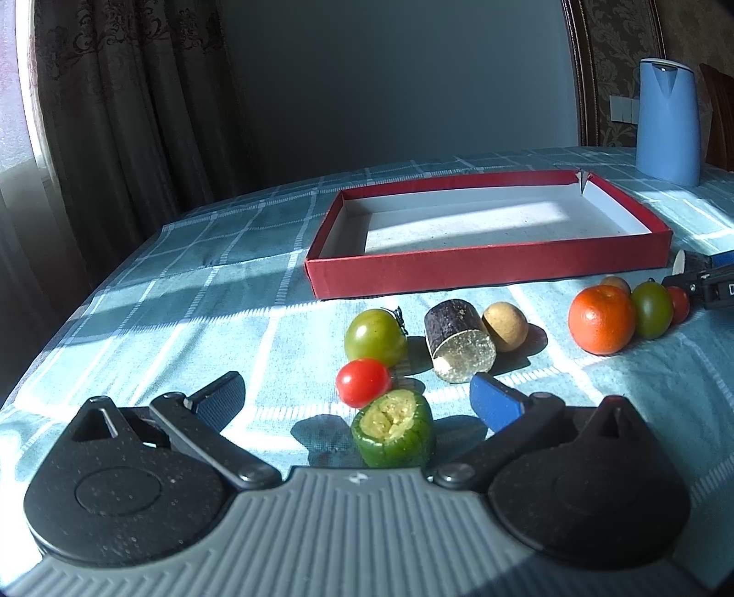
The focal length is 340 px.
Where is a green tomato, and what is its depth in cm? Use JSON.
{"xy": [375, 334], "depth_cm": 17.8}
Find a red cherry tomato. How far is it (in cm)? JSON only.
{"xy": [363, 380], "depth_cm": 16.2}
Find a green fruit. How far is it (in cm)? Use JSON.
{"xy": [648, 307], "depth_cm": 14.9}
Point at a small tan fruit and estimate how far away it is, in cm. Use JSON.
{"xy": [505, 322], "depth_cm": 17.5}
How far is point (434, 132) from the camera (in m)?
1.089
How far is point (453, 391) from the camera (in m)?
0.167
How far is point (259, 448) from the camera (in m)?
0.154
